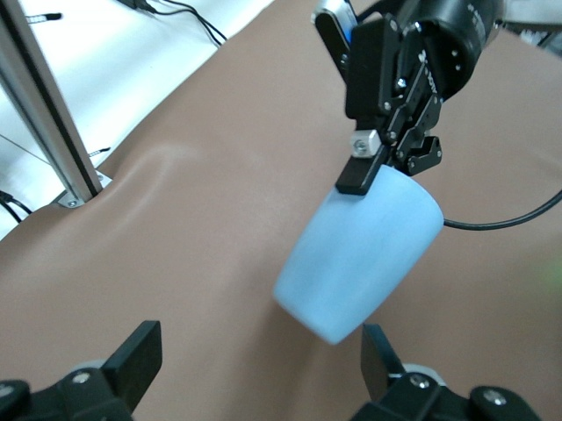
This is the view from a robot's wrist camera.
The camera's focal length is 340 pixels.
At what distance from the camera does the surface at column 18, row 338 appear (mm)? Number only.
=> 446
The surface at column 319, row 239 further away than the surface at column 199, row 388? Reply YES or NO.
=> NO
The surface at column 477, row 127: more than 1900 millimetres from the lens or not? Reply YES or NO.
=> NO
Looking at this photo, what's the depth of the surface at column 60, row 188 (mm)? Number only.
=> 565
